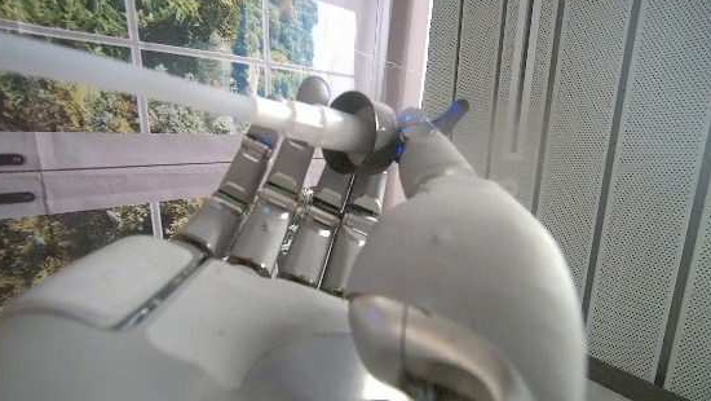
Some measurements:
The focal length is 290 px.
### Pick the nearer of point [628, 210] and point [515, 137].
Point [628, 210]

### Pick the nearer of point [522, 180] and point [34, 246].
Point [34, 246]

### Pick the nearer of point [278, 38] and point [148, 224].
Point [148, 224]

